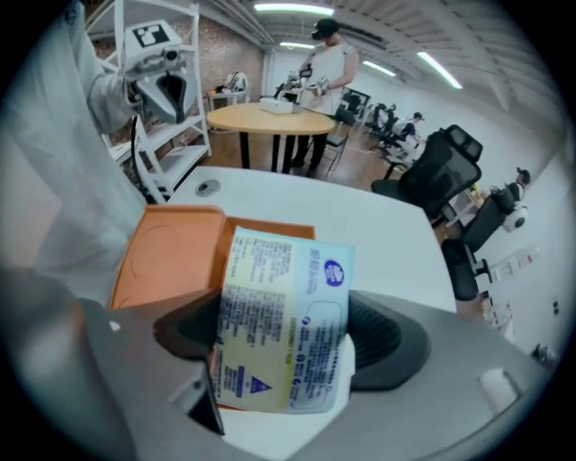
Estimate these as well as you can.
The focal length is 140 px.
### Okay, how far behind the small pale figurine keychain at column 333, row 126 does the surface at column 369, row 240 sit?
I can't tell, because I don't see any small pale figurine keychain.

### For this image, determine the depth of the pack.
around 64 millimetres

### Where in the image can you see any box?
column 167, row 257

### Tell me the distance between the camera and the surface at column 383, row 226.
around 310 millimetres

